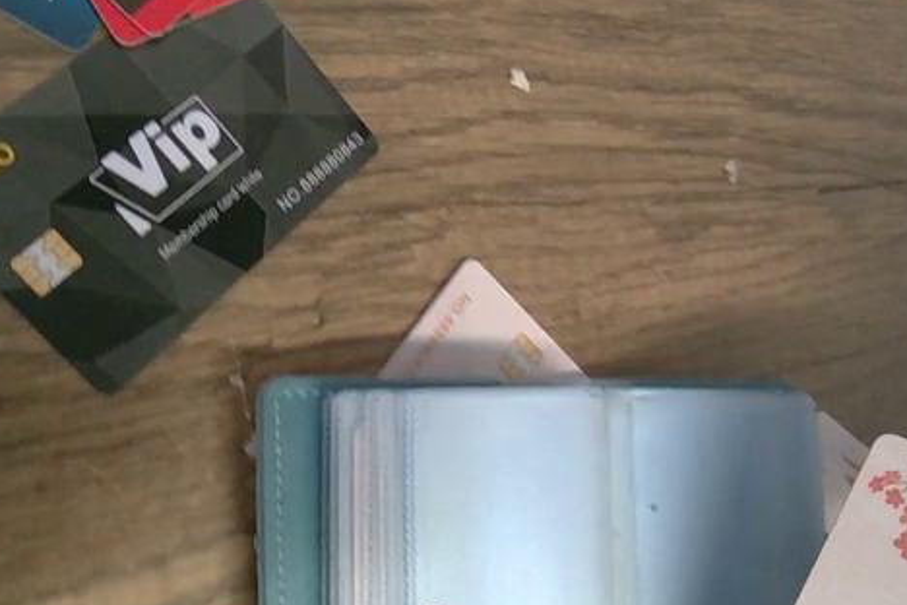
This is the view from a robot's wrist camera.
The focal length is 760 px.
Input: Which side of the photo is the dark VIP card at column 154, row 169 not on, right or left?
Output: Right.
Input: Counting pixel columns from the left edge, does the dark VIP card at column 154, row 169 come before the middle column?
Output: Yes.
